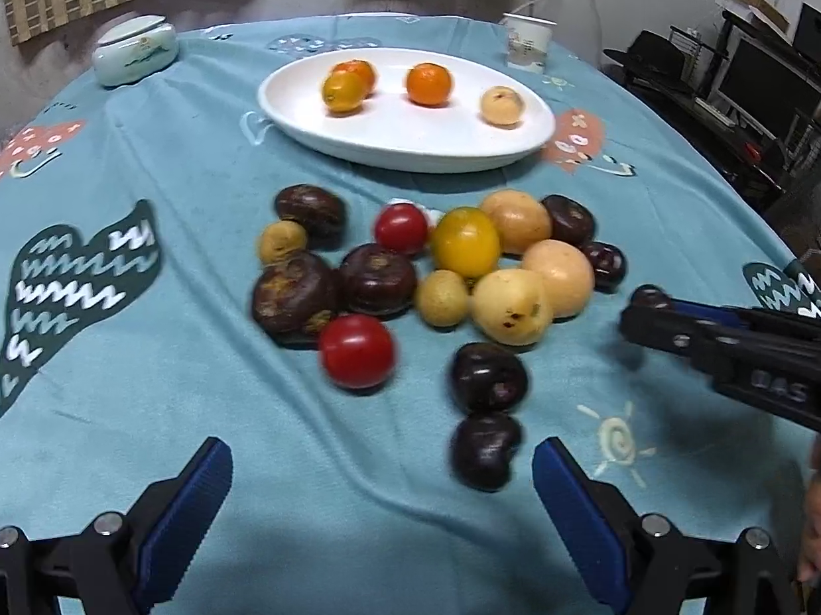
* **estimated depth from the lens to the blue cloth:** 12 cm
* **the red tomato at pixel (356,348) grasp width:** 3 cm
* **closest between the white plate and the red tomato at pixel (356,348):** the red tomato
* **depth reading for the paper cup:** 41 cm
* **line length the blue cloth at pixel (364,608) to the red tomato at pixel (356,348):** 10 cm
